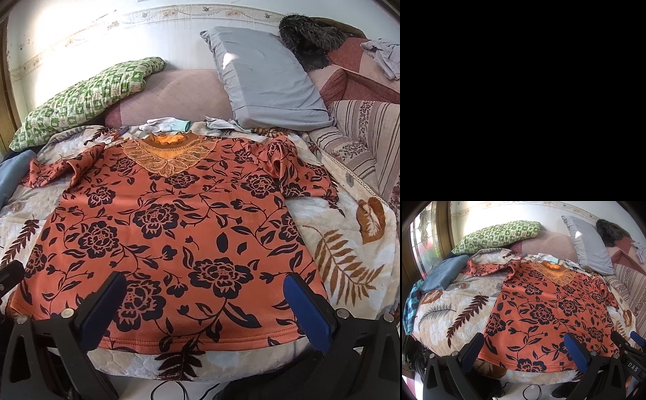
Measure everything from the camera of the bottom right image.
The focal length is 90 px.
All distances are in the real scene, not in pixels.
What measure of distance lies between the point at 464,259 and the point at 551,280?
0.541 metres

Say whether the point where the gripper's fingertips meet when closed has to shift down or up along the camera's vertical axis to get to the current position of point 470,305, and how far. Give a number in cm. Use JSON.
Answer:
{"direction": "up", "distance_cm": 3.9}

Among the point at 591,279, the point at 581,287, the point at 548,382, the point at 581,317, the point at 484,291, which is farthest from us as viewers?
the point at 591,279

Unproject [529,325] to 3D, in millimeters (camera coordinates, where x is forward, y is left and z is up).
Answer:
(251, -17, -51)

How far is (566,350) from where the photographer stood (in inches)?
7.65

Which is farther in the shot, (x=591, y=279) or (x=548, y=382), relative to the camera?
(x=591, y=279)

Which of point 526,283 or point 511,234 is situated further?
point 511,234

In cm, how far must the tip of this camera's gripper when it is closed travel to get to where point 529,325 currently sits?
12.1

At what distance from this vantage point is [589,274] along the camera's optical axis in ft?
1.673

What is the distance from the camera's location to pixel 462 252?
0.474 metres

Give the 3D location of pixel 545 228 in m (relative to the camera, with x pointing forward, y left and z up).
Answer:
(0.667, -0.215, 0.768)

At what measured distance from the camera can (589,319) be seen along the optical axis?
0.278 metres

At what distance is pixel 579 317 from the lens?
28.3 centimetres

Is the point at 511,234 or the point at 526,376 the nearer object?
the point at 526,376

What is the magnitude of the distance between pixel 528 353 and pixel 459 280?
45.1cm

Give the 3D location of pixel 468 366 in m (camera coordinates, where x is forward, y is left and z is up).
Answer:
(0.063, 0.052, -0.056)

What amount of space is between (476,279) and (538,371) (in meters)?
0.429

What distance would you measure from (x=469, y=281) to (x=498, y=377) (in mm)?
404

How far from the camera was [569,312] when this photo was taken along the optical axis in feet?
0.955

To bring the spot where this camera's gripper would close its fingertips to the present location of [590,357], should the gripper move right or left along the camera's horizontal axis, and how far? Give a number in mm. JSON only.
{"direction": "right", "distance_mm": 59}

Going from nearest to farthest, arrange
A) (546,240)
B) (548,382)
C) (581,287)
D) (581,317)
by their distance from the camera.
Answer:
(548,382) < (581,317) < (581,287) < (546,240)

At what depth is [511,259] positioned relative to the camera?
1.761 feet

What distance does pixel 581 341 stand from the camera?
20.3cm

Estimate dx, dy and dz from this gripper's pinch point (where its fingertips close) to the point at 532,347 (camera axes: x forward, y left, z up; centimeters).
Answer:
(7.6, -2.0, -6.2)

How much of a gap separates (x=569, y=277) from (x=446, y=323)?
595mm

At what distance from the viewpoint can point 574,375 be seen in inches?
7.05

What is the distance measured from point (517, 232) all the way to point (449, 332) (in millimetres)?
659
